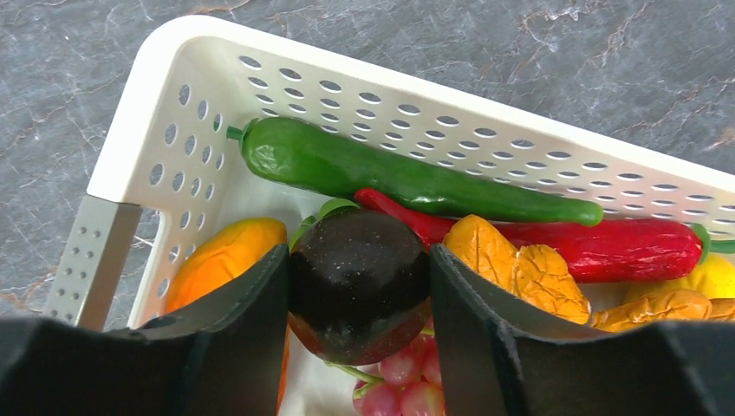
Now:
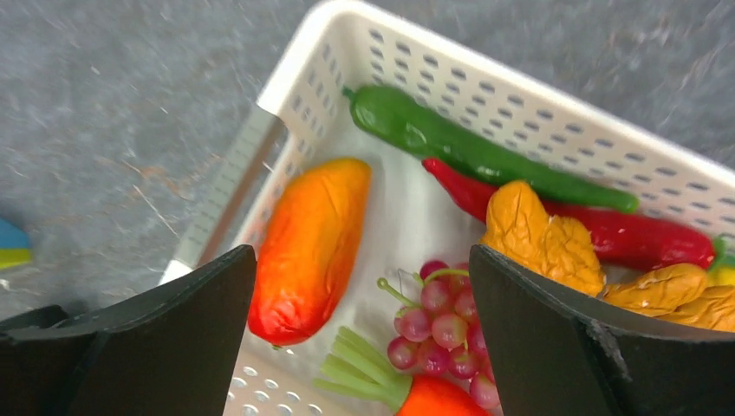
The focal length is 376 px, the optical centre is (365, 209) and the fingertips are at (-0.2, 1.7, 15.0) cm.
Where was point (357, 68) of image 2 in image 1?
[240, 103]
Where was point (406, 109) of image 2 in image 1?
[313, 143]
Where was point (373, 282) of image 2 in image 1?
[318, 360]
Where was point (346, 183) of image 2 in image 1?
[254, 255]
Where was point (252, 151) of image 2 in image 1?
[96, 260]
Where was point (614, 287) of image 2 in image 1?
[601, 317]
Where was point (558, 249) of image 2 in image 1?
[533, 288]
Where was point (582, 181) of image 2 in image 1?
[538, 195]
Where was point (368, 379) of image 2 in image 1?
out of view
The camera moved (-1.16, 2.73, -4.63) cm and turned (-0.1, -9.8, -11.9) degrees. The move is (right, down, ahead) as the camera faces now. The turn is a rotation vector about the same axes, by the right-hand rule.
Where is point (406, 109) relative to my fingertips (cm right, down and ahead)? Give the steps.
Same point in image 1: (313, 143)
Lens distortion: small
With the camera's turn undone = (313, 143) rotated by (0.1, 9.8, 11.9) degrees = (392, 140)
Shift in y = 140 - 109 = 31 px
Pixels from centre = 140 - 209 = -69 px
Depth = (focal length * move down - pixels from centre * move ahead) / shift = (376 * 2.73 - (-69) * (-4.63)) / 31 = (1026.48 - 319.47) / 31 = 707.01 / 31 = 22.8 cm
Right of the camera = (x - centre x) * depth / focal length = (406 - 365) * 22.8 / 376 = 2.5 cm
Down from the camera = (y - centre y) * depth / focal length = (109 - 209) * 22.8 / 376 = -6.1 cm
From the fingertips = (right, down, depth) - fingertips = (2.5, -6.1, 22.8) - (-0.2, 1.7, 15.0) = (2.7, -7.8, 7.8) cm
Between the fingers? no
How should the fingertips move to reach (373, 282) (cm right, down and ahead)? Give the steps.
Same point in image 1: (318, 360)
Lens distortion: small
With the camera's turn undone = (318, 360) rotated by (0.1, 9.8, 11.9) degrees = (353, 351)
Shift in y = 351 - 282 = 69 px
Pixels from centre = 351 - 209 = 142 px
Depth = (focal length * move down - pixels from centre * move ahead) / shift = (376 * 2.73 - 142 * (-4.63)) / 69 = (1026.48 - (-657.46)) / 69 = 1683.94 / 69 = 24.4 cm
Right of the camera = (x - centre x) * depth / focal length = (373 - 365) * 24.4 / 376 = 0.5 cm
Down from the camera = (y - centre y) * depth / focal length = (282 - 209) * 24.4 / 376 = 4.7 cm
From the fingertips = (right, down, depth) - fingertips = (0.5, 4.7, 24.4) - (-0.2, 1.7, 15.0) = (0.7, 3.0, 9.4) cm
Between the fingers? no
